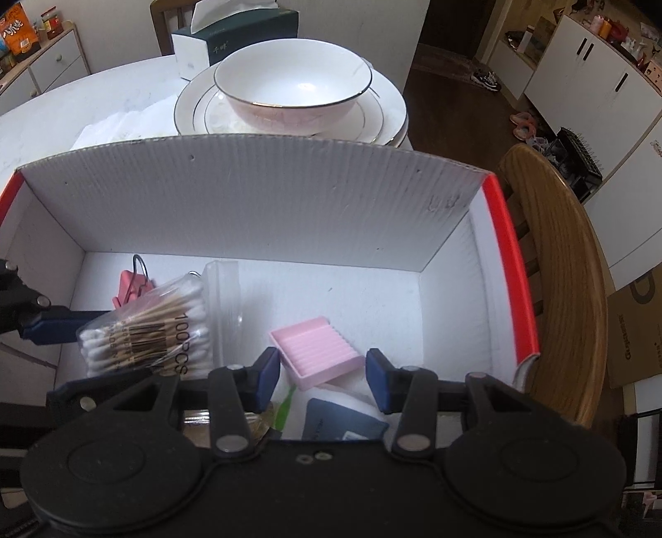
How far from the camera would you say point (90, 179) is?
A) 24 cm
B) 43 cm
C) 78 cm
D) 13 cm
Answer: D)
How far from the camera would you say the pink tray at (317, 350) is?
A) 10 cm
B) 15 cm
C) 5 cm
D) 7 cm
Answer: B)
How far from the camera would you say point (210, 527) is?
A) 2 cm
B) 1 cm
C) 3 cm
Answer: C)
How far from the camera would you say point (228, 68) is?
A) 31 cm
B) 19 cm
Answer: B)
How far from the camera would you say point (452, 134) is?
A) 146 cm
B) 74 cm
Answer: A)
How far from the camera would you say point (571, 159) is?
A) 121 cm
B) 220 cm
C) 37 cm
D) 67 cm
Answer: A)
